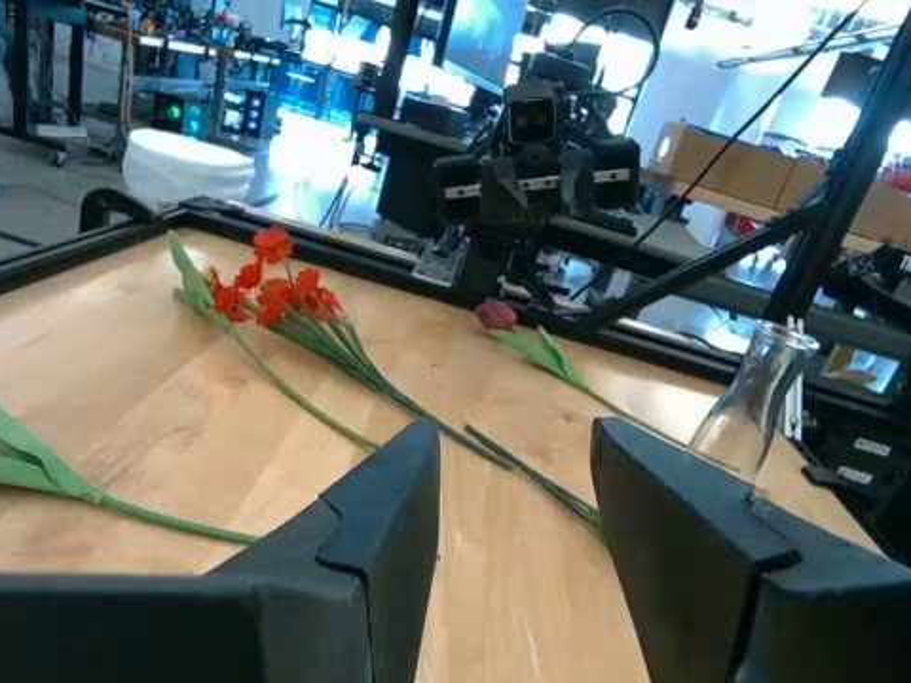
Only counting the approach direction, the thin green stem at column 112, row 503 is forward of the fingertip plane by 16.7 centimetres.
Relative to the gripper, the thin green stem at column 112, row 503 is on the left.
